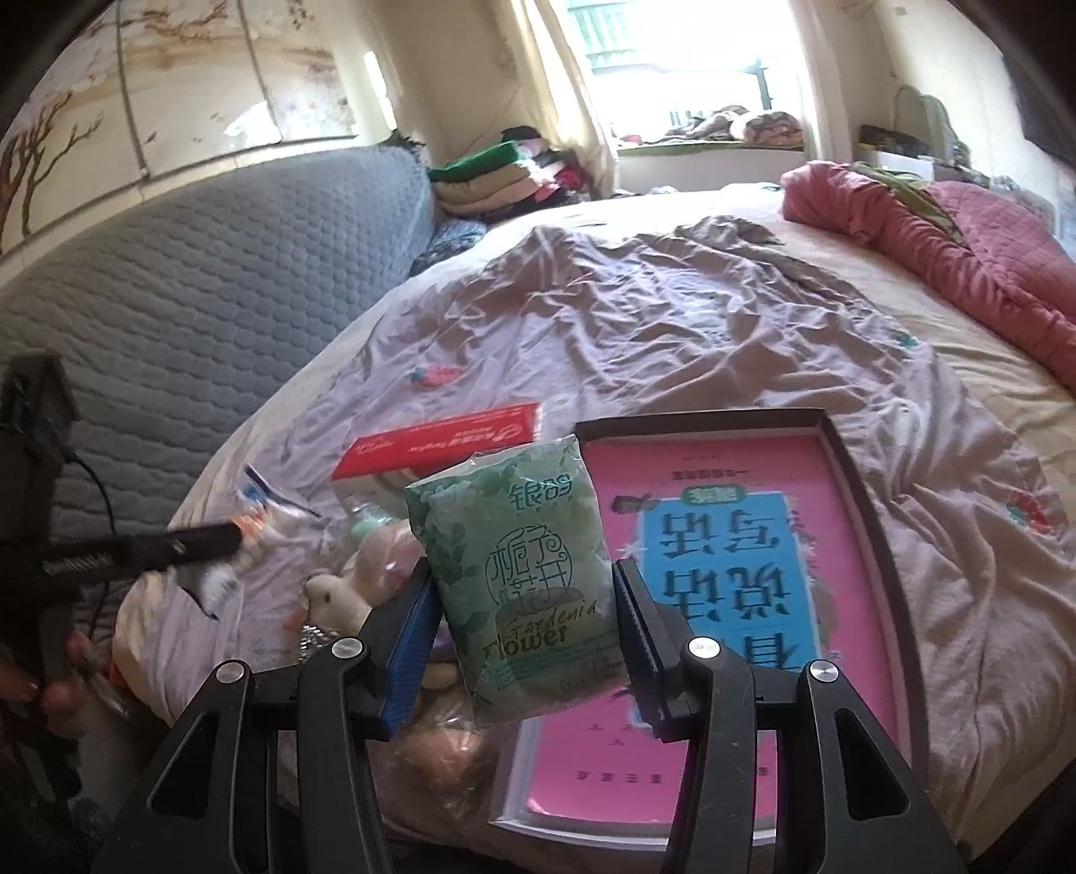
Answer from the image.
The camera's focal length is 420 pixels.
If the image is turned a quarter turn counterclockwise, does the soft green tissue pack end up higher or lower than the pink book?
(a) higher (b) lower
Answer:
b
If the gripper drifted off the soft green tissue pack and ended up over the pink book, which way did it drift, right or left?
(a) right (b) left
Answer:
a
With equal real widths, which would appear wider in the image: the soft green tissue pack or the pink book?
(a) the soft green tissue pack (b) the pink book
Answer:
a
